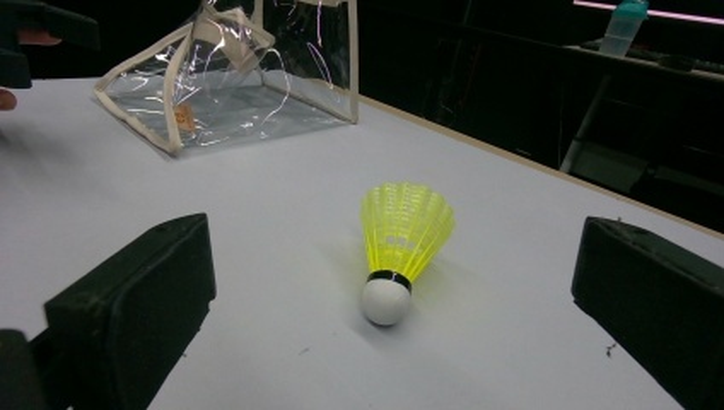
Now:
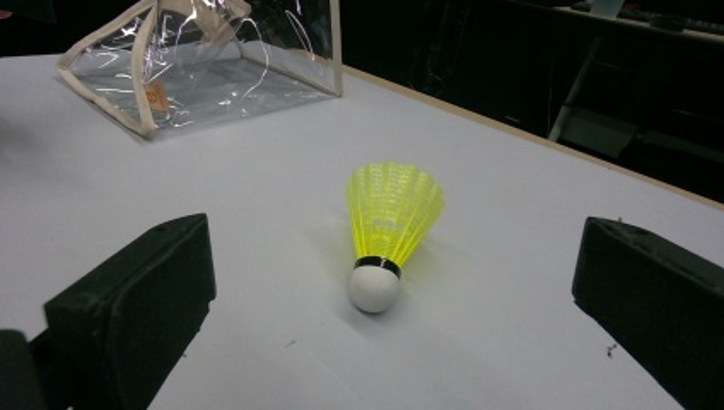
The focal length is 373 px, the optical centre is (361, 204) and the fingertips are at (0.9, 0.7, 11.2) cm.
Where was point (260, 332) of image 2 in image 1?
[274, 339]
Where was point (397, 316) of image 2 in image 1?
[406, 329]
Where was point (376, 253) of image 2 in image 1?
[388, 267]
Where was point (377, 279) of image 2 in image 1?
[389, 292]
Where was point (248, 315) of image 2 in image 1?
[262, 323]
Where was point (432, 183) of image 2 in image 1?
[444, 204]
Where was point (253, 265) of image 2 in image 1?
[269, 277]
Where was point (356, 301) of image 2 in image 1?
[367, 313]
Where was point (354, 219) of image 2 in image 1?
[368, 235]
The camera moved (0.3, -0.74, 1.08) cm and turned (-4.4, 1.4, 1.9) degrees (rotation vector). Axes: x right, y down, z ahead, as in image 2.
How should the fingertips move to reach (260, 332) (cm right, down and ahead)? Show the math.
In image 1: (274, 339)
Lens distortion: small
With the camera's turn undone = (274, 339) rotated by (4.4, -1.4, -1.9) degrees = (271, 311)
Shift in y = 311 - 332 = -21 px
Pixels from centre = 311 - 204 = 107 px
Depth = (focal length * move down - pixels from centre * move ahead) / shift = (373 * (-0.74) - 107 * 1.08) / (-21) = (-276.02 - 115.56) / (-21) = -391.58 / (-21) = 18.6 cm
Right of the camera = (x - centre x) * depth / focal length = (260 - 361) * 18.6 / 373 = -5.0 cm
Down from the camera = (y - centre y) * depth / focal length = (332 - 204) * 18.6 / 373 = 6.4 cm
From the fingertips = (right, down, depth) - fingertips = (-5.0, 6.4, 18.6) - (0.9, 0.7, 11.2) = (-5.9, 5.7, 7.4) cm
Between the fingers? no
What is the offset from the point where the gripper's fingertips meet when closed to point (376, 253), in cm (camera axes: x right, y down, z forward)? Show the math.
In image 1: (388, 267)
Lens distortion: small
With the camera's turn undone = (388, 267) rotated by (4.4, -1.4, -1.9) degrees = (380, 237)
Shift in y = 237 - 253 = -16 px
Pixels from centre = 237 - 204 = 33 px
Depth = (focal length * move down - pixels from centre * move ahead) / shift = (373 * (-0.74) - 33 * 1.08) / (-16) = (-276.02 - 35.64) / (-16) = -311.66 / (-16) = 19.5 cm
Right of the camera = (x - centre x) * depth / focal length = (376 - 361) * 19.5 / 373 = 0.8 cm
Down from the camera = (y - centre y) * depth / focal length = (253 - 204) * 19.5 / 373 = 2.6 cm
From the fingertips = (right, down, depth) - fingertips = (0.8, 2.6, 19.5) - (0.9, 0.7, 11.2) = (-0.1, 1.9, 8.3) cm
Between the fingers? no
